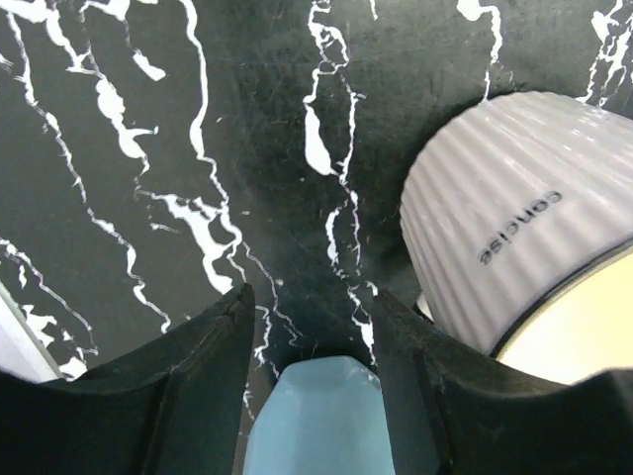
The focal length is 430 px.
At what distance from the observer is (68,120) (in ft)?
0.505

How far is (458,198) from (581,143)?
3.3cm

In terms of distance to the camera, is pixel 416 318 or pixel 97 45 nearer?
pixel 416 318

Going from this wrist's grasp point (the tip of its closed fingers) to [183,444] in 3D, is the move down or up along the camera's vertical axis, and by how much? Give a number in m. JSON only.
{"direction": "down", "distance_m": 0.016}

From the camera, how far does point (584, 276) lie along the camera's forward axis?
81 millimetres

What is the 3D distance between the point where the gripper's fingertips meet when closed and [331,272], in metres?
0.045

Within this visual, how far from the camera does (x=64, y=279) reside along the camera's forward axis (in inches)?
7.47

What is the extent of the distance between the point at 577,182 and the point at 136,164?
5.73 inches

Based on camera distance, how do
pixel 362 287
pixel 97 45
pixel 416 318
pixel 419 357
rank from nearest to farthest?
pixel 419 357, pixel 416 318, pixel 97 45, pixel 362 287

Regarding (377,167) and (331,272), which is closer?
(377,167)

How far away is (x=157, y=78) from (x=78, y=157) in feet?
0.148

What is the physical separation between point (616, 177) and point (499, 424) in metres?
0.071

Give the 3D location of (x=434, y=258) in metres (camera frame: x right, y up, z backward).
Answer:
(0.034, -0.006, -0.123)

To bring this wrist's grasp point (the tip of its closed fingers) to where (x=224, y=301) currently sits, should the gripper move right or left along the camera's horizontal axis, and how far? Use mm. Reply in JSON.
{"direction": "left", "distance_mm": 26}

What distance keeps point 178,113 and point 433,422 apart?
13.2 cm

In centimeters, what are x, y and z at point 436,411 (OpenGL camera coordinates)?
(2.0, -2.9, -7.0)

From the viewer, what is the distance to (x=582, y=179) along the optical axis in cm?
9.6

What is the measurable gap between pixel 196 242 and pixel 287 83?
0.077 meters

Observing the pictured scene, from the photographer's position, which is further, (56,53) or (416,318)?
(56,53)

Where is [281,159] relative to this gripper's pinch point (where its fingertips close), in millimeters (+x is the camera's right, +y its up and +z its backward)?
(-12, 49, -16)

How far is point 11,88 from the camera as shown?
0.147 m

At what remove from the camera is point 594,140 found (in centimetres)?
10.8

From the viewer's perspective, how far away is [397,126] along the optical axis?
160 millimetres

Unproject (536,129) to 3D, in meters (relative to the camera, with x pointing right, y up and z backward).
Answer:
(0.063, 0.031, -0.122)

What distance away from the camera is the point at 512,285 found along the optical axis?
0.092m

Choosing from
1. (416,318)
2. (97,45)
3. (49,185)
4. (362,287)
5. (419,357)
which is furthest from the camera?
(362,287)

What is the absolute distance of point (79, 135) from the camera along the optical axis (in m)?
0.157
